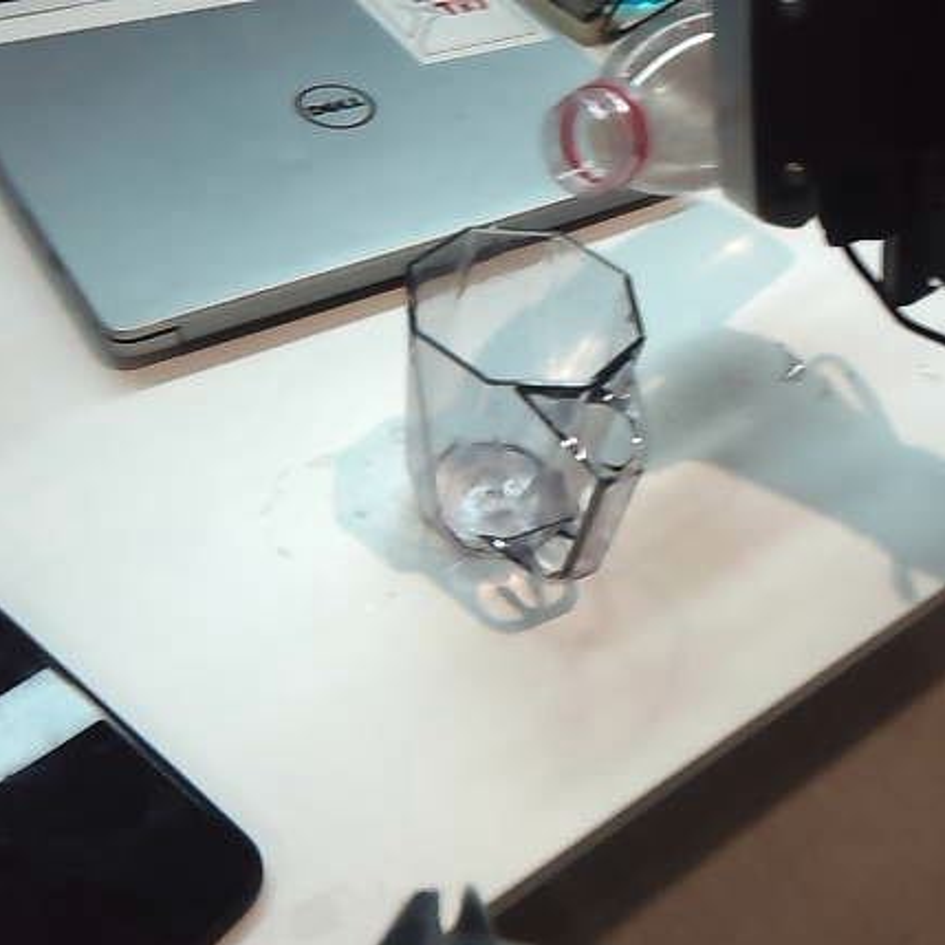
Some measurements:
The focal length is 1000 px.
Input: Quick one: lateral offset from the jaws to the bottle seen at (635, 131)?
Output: 36 millimetres right
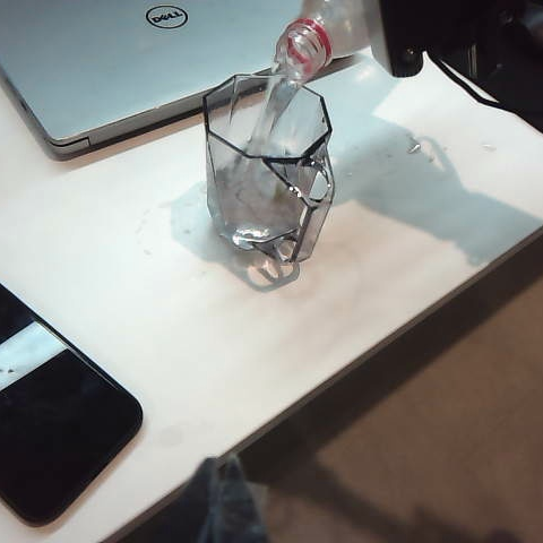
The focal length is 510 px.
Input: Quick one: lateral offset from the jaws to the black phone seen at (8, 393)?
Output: 143 millimetres left
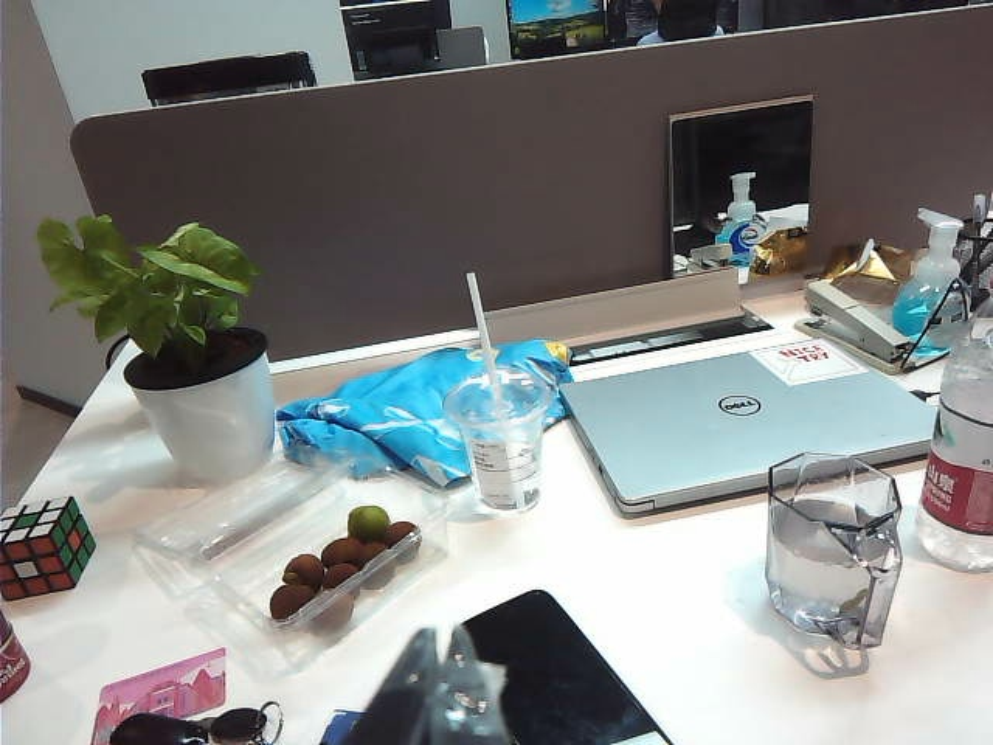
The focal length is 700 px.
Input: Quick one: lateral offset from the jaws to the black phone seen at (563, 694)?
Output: 41 millimetres right
